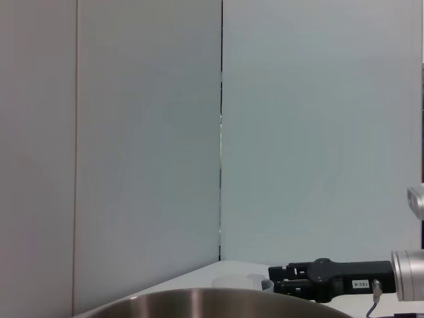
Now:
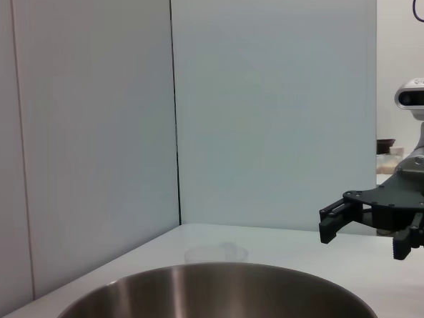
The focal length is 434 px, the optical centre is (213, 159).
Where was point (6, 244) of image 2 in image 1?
[52, 260]
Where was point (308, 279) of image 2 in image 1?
[318, 309]
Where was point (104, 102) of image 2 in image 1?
[151, 138]
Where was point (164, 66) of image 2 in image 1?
[210, 107]
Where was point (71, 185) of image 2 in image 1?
[116, 212]
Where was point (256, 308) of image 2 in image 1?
out of view
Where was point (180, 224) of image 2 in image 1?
[219, 259]
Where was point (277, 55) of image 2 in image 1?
[319, 99]
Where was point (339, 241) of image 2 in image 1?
hidden
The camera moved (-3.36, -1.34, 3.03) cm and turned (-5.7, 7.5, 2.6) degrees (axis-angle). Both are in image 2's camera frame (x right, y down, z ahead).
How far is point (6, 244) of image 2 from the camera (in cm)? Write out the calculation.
In image 1: (52, 260)
Lens distortion: small
With the camera's turn undone = (52, 260) rotated by (5.7, -7.5, -2.6) degrees = (-8, 229)
Parallax in y = 229 - 244 = -15 px
Pixels from centre = 229 - 159 = 70 px
Depth = (focal length * move down - pixels from centre * move ahead) / parallax = (434 * (-1.34) - 70 * 3.03) / (-15) = (-581.56 - 212.1) / (-15) = -793.66 / (-15) = 52.9 cm
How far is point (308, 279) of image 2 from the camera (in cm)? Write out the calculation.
In image 1: (318, 309)
Lens distortion: small
With the camera's turn undone = (318, 309) rotated by (5.7, -7.5, -2.6) degrees = (263, 256)
Parallax in x = 263 - 308 = -45 px
Pixels from centre = 263 - 213 = 50 px
Depth = (focal length * move right - pixels from centre * move ahead) / parallax = (434 * (-3.36) - 50 * 3.03) / (-45) = (-1458.24 - 151.5) / (-45) = -1609.74 / (-45) = 35.8 cm
